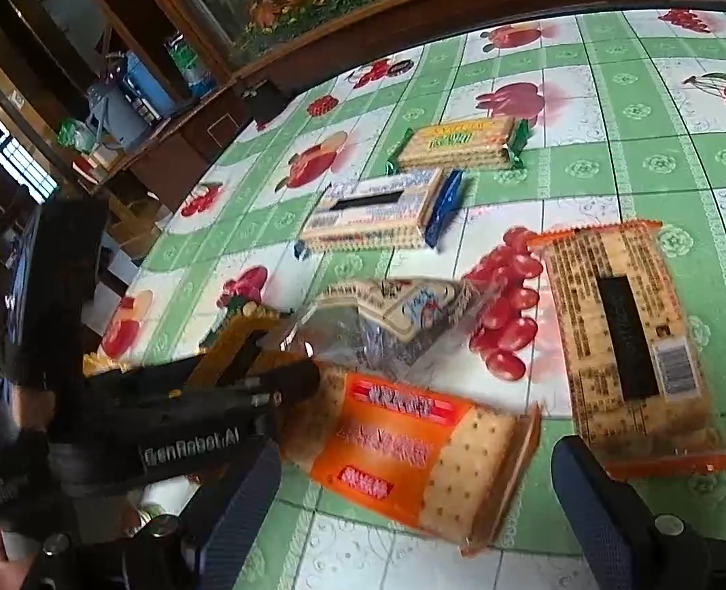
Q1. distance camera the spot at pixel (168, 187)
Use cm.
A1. About 158.6 centimeters from the camera.

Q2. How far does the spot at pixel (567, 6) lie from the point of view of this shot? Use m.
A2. The spot at pixel (567, 6) sits about 0.811 meters away.

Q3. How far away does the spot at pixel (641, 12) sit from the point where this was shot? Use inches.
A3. Roughly 12.8 inches from the viewpoint.

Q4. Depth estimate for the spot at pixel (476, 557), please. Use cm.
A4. Approximately 13.6 centimeters.

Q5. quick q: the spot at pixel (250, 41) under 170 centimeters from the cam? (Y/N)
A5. Y

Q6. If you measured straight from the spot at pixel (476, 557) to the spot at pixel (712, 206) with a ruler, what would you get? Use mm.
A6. Approximately 214 millimeters.

